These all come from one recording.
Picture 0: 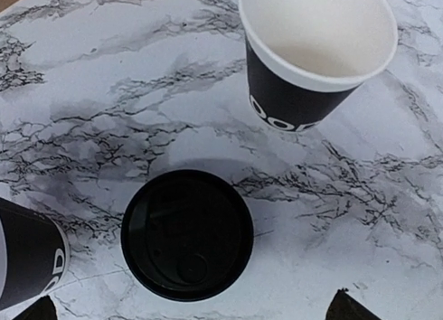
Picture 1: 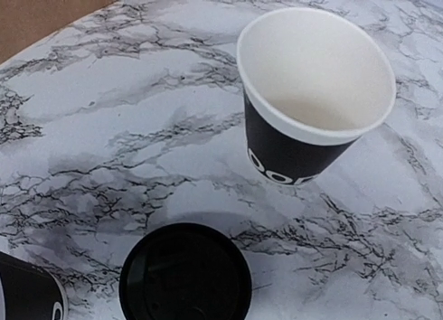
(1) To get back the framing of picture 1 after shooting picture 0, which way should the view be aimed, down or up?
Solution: up
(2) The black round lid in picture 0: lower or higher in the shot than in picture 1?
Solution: higher
